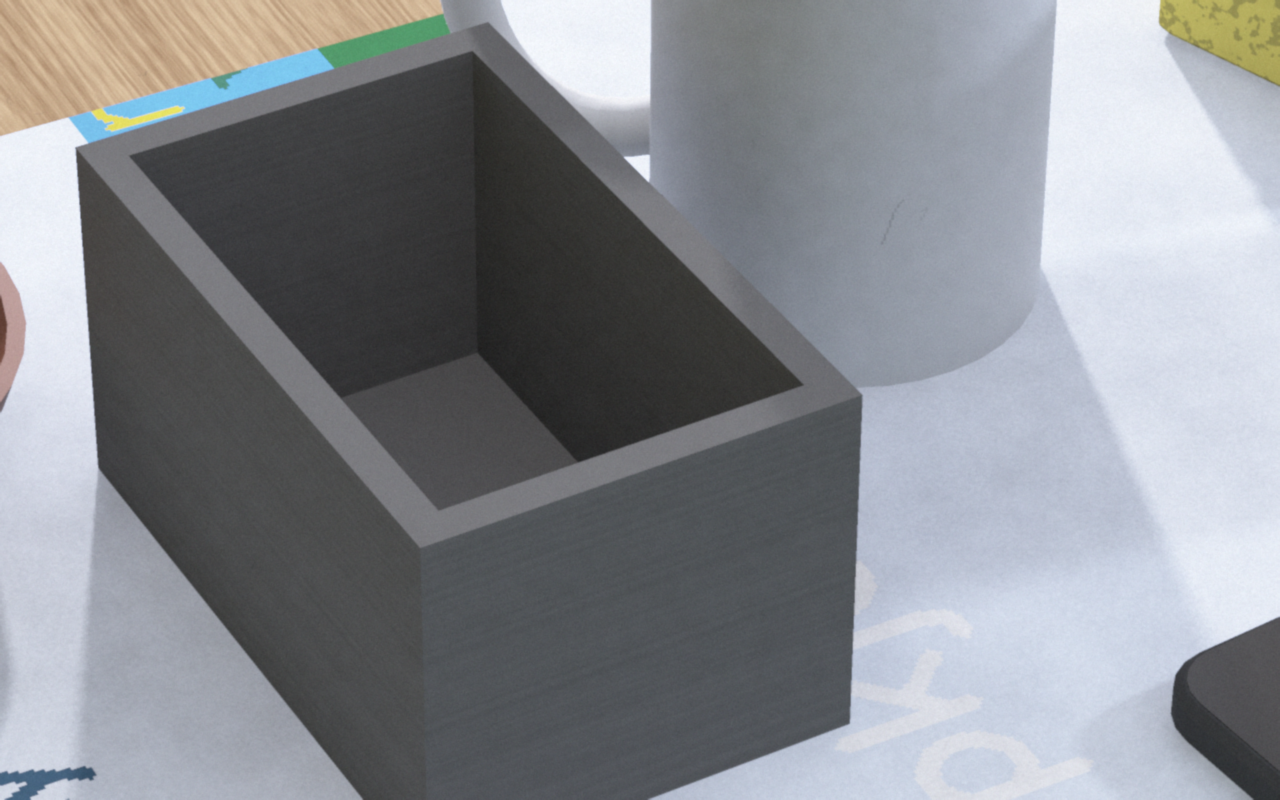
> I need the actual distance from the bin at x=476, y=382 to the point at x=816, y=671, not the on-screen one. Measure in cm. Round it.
10 cm
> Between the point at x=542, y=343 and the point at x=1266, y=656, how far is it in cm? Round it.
13 cm
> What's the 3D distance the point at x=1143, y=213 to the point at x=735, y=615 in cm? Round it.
17 cm
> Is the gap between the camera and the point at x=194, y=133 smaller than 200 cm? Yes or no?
Yes
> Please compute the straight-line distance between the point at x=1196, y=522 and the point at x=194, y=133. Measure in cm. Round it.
17 cm
